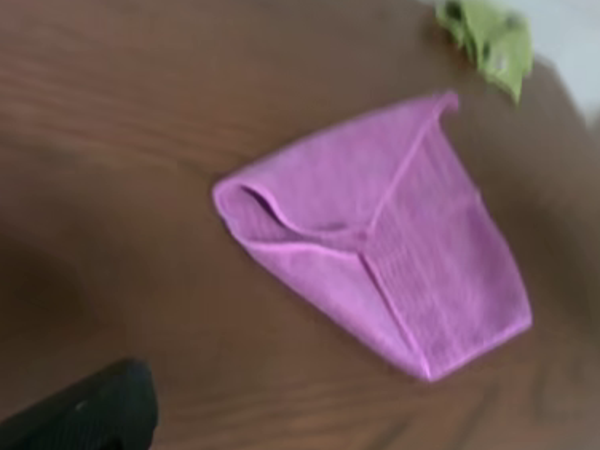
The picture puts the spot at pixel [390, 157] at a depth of 47 centimetres.
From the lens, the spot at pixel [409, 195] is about 47 centimetres away.
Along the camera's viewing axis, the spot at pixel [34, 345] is 25 centimetres out.
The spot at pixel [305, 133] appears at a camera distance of 43 centimetres.
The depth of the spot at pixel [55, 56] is 33 centimetres.
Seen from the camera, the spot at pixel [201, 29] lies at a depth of 42 centimetres.
